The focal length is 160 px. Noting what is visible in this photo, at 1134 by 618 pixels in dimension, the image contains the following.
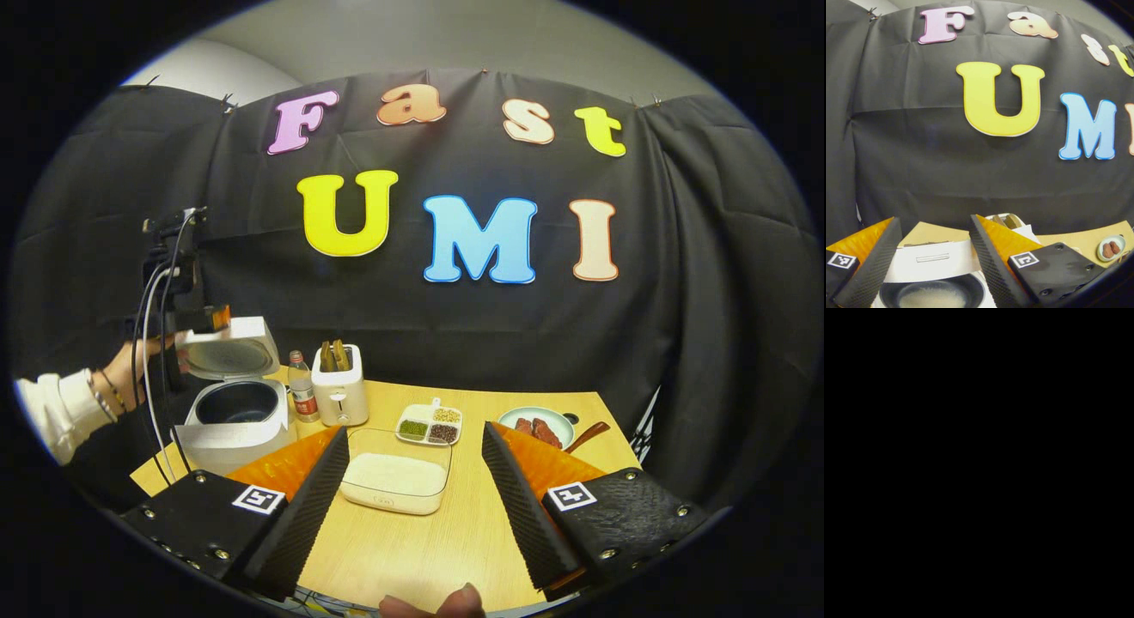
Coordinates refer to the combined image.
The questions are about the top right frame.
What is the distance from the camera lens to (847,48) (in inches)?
17.86

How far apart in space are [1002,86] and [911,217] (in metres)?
0.77

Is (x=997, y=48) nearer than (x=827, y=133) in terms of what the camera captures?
No

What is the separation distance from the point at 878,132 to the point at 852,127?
0.565 ft

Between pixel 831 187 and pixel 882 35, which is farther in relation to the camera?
pixel 882 35

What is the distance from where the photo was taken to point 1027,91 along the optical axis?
580mm

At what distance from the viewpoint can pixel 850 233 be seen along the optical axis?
19.62 inches

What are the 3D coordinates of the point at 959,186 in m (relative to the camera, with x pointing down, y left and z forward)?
(0.150, 0.081, 0.641)

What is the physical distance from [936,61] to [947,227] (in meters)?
0.85

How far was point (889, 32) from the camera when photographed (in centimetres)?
55.7

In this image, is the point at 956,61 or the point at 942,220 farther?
the point at 942,220

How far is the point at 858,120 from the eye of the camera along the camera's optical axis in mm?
585

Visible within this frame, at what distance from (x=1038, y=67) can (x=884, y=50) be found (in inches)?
30.38

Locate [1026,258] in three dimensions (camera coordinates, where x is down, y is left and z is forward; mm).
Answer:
(67, -33, 73)

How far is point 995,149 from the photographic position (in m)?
0.62

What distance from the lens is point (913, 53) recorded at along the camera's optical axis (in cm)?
57.3

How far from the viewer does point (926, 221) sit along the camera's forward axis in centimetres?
66.0
